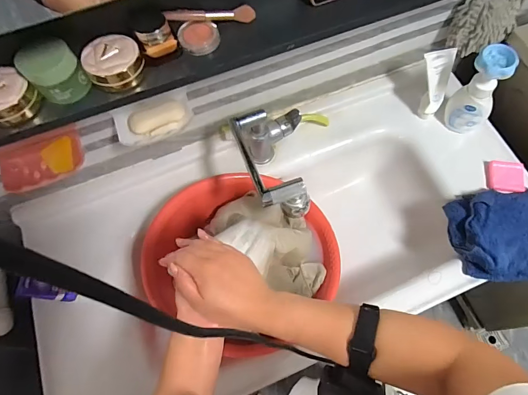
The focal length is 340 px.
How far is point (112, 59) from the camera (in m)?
0.450
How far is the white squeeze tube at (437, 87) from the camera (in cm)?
74.8
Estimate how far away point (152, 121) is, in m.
0.597
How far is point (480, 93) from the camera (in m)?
0.690
